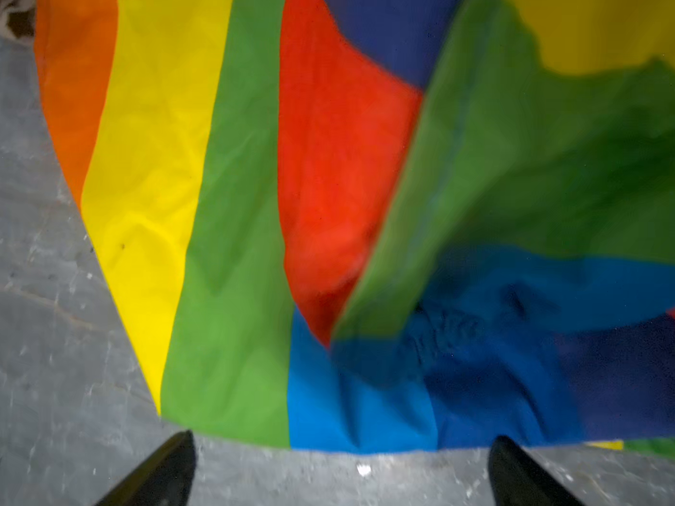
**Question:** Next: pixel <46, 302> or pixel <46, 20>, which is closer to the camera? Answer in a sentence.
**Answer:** Comparing how far pixel <46, 302> and pixel <46, 20> are from the camera, the nearer is pixel <46, 20>.

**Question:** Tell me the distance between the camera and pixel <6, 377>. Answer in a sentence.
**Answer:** In camera coordinates, pixel <6, 377> has a depth of 215 mm.

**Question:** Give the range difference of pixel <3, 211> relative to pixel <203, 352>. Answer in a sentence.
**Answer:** The distance from the camera to pixel <3, 211> minus the distance to pixel <203, 352> comes out to 55 mm.

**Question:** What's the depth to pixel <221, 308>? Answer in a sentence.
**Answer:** Pixel <221, 308> lies at roughly 152 mm from the camera.

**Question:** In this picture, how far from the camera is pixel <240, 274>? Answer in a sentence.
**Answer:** Pixel <240, 274> appears at a camera distance of 151 mm.

